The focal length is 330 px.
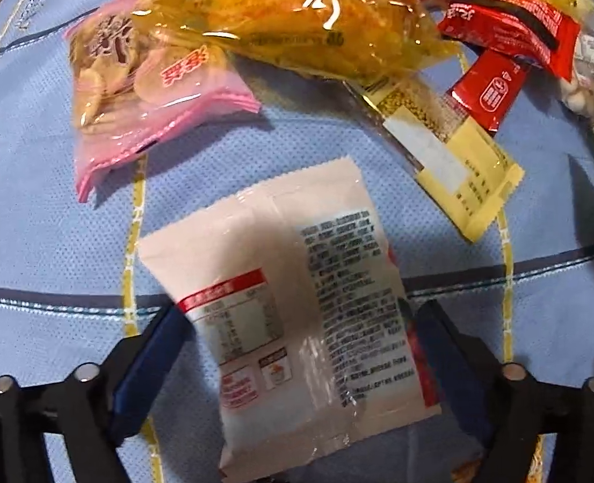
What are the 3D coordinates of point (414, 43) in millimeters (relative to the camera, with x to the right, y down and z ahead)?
(41, -67, 93)

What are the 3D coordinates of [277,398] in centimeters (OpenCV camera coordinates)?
(-0.7, 5.6, 10.8)

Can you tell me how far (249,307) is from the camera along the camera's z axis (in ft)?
0.362

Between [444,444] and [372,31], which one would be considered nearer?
[372,31]

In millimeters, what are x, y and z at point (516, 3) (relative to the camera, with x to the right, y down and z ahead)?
(112, -118, 106)

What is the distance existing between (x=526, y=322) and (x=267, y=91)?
0.506 feet

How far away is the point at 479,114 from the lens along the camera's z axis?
0.403 feet

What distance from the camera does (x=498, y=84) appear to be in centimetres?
12.3

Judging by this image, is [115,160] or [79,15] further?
[79,15]

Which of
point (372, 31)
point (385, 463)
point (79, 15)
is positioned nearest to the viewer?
point (372, 31)

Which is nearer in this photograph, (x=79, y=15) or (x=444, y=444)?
(x=444, y=444)

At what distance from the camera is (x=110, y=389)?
6.7 centimetres

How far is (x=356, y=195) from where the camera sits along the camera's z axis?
12.3cm

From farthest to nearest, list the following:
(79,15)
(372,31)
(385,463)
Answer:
(79,15) → (385,463) → (372,31)

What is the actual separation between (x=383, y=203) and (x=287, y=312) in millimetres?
55

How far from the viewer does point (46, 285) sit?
0.115 m

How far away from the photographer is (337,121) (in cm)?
12.9

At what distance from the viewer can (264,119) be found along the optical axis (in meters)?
0.128

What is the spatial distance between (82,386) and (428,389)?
0.115 meters

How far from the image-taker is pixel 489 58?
0.127 m

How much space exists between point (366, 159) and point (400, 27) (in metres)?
0.055

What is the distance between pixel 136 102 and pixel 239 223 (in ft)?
0.196

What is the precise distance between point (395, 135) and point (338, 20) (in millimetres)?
51
